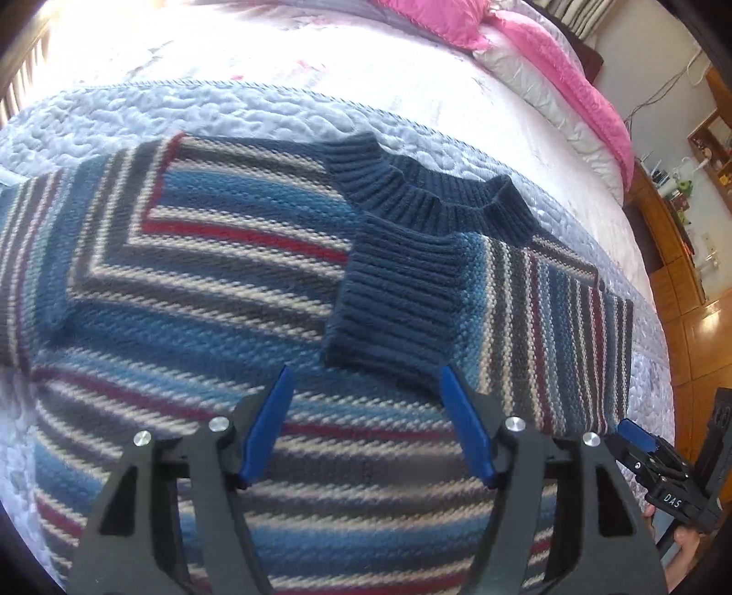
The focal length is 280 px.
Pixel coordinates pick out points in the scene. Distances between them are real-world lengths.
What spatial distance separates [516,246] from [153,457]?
0.26 meters

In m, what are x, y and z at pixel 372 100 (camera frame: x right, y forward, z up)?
(0.005, 0.228, 0.199)

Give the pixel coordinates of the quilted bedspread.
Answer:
(137, 114)

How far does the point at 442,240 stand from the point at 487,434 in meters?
0.14

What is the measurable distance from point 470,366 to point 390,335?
0.05 m

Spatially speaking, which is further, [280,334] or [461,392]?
[280,334]

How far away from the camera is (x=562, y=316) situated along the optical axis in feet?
0.64

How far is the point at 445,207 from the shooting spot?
0.20 metres

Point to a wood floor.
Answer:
(705, 338)

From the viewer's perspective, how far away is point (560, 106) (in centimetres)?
45.9

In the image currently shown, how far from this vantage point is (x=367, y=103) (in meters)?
0.23

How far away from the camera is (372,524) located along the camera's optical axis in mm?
106

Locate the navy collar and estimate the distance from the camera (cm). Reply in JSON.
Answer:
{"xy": [425, 192], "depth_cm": 19.5}

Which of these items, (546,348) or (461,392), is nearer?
(461,392)

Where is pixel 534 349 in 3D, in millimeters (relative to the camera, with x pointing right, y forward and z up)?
(118, 172, -34)

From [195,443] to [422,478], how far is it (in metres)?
0.11

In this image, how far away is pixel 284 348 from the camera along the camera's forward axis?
13.3 cm

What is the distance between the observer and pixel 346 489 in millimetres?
112

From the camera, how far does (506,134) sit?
1.039 ft

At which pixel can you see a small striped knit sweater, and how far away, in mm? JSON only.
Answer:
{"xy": [219, 284], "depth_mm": 132}

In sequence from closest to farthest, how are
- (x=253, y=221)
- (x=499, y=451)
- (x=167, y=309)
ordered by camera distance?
1. (x=499, y=451)
2. (x=167, y=309)
3. (x=253, y=221)
